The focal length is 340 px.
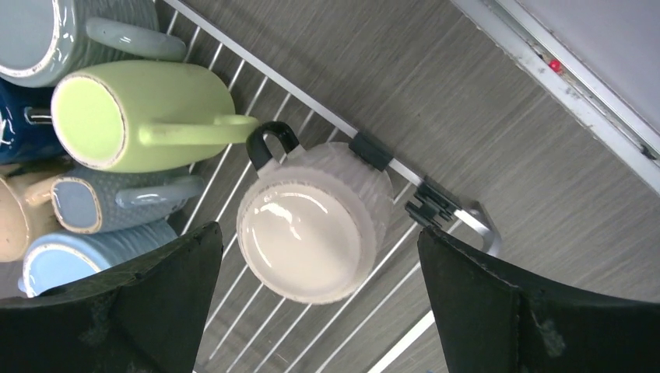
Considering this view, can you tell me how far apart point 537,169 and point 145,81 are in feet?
0.982

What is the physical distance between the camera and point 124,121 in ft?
0.632

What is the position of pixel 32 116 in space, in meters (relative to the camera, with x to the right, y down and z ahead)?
(-0.218, -0.055, 0.247)

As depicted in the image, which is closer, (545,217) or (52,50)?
(52,50)

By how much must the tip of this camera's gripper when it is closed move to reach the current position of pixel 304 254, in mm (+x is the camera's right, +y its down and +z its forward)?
(-9, 18, 40)

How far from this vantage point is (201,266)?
12.4 centimetres

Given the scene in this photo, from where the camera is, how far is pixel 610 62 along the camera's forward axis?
245 mm

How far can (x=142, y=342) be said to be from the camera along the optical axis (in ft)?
0.275

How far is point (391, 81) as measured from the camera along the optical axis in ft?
0.939

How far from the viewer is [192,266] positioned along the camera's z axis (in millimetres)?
115

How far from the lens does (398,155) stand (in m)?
0.301

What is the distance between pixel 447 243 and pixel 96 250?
258 millimetres

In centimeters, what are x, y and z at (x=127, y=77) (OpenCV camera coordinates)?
(-12.0, -6.9, 20.2)

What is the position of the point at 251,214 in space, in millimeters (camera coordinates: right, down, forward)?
(-42, 14, 191)

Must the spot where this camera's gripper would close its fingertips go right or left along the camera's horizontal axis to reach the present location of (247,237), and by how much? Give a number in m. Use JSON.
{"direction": "left", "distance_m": 0.043}

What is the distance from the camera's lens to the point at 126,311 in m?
0.077

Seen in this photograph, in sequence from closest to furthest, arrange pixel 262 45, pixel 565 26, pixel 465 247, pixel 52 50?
pixel 465 247 → pixel 52 50 → pixel 565 26 → pixel 262 45

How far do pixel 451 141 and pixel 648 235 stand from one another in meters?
0.171

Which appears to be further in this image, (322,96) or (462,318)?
(322,96)

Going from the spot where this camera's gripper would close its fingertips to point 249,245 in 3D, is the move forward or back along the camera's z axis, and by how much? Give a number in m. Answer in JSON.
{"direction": "forward", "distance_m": 0.049}

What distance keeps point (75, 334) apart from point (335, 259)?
0.440 feet

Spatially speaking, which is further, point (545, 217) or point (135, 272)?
point (545, 217)

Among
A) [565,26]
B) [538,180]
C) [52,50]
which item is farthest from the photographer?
[538,180]

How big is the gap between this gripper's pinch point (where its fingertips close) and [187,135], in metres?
0.116

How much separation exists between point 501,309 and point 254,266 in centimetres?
14.9

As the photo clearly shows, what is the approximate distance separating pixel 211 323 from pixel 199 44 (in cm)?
31.4

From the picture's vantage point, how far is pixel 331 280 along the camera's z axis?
0.625 ft
